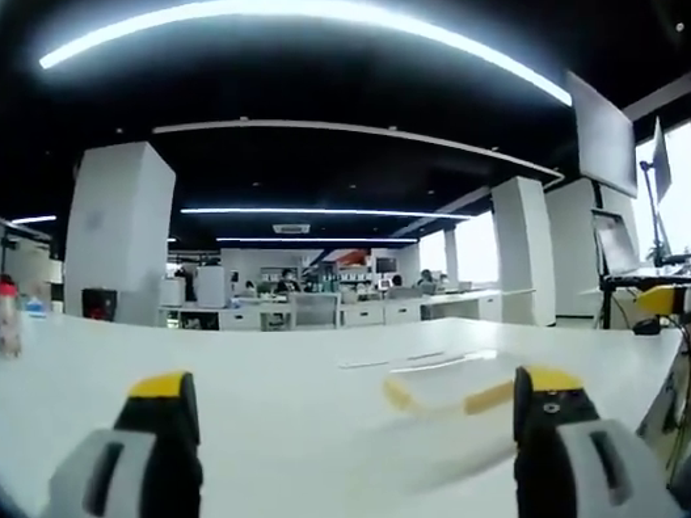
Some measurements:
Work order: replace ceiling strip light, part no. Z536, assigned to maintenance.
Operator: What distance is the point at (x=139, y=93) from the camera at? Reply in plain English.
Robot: Looks like 169 centimetres.
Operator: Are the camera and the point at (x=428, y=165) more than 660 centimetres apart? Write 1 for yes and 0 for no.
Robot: 0
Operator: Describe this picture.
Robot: Two yellow-tipped gripper fingers reach over a white table with a blurry yellowish object on it, in an office with a black ceiling, strip lights and people at desks in the background.
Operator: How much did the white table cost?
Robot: Can't tell from the photo.
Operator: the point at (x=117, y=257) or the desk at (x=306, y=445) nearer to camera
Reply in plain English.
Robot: Should be the desk at (x=306, y=445).
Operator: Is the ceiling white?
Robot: No, the ceiling is black.
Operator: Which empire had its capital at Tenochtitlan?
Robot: The Aztec Empire.
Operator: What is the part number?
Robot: The part number is Z536.
